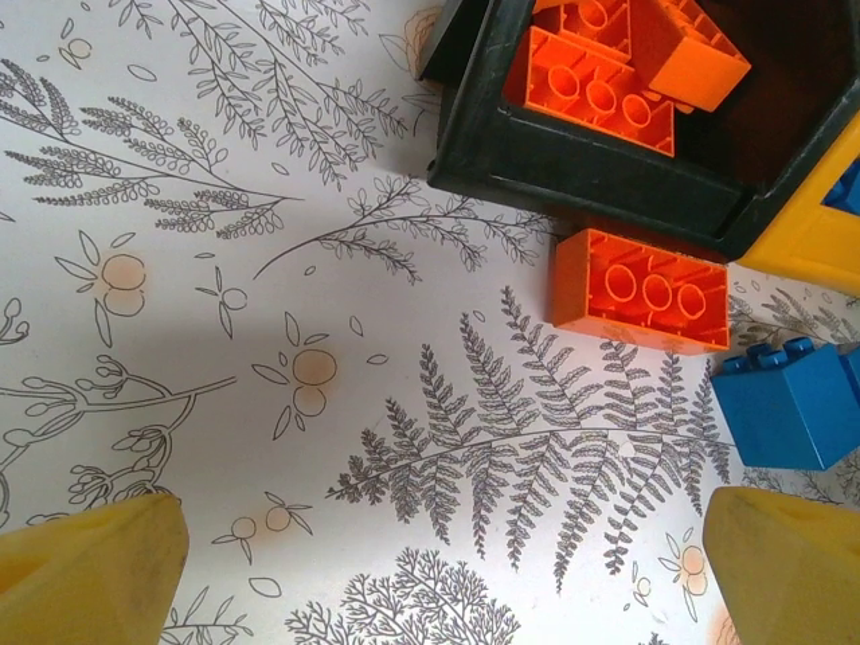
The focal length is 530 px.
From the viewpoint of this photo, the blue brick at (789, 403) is 0.185 m away.
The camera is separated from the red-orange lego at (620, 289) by 0.182 m.
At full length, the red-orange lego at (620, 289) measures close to 0.066 m.
